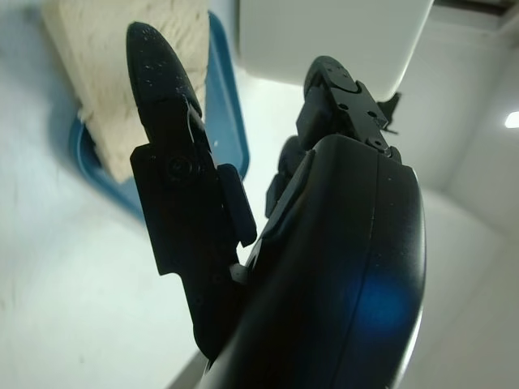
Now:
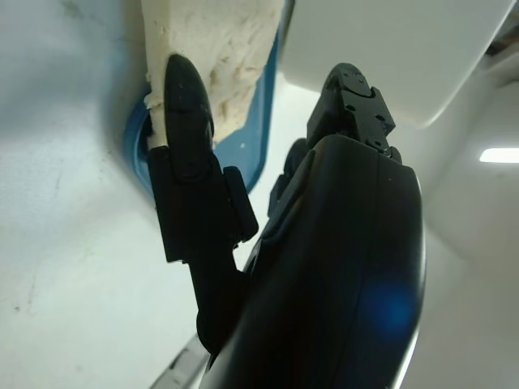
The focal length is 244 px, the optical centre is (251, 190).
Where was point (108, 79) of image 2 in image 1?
[42, 100]
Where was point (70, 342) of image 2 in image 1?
[68, 340]
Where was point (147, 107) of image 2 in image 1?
[81, 121]
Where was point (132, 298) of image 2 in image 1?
[126, 298]
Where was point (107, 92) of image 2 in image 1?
[45, 111]
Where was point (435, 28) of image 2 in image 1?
out of view
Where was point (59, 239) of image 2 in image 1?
[30, 245]
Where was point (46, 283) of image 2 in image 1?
[28, 285]
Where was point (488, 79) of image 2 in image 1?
[501, 40]
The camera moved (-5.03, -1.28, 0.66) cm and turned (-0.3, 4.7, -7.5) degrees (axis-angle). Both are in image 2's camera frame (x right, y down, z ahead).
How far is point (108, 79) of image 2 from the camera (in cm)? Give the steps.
Same point in image 1: (42, 100)
Lens distortion: small
Corrected for the turn = (42, 100) rotated by (0.3, -4.7, 7.5) degrees = (19, 62)
Shift in x = 19 - 108 = -89 px
Pixels from centre = 19 - 251 = -232 px
Depth = (focal length * move right - pixels from centre * move ahead) / shift = (244 * (-5.03) - (-232) * 0.66) / (-89) = (-1227.32 - (-153.12)) / (-89) = -1074.2 / (-89) = 12.1 cm
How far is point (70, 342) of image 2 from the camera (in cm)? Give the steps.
Same point in image 1: (68, 340)
Lens distortion: small
Corrected for the turn = (68, 340) rotated by (0.3, -4.7, 7.5) degrees = (15, 321)
Shift in x = 15 - 70 = -55 px
Pixels from centre = 15 - 251 = -236 px
Depth = (focal length * move right - pixels from centre * move ahead) / shift = (244 * (-5.03) - (-236) * 0.66) / (-55) = (-1227.32 - (-155.76)) / (-55) = -1071.56 / (-55) = 19.5 cm
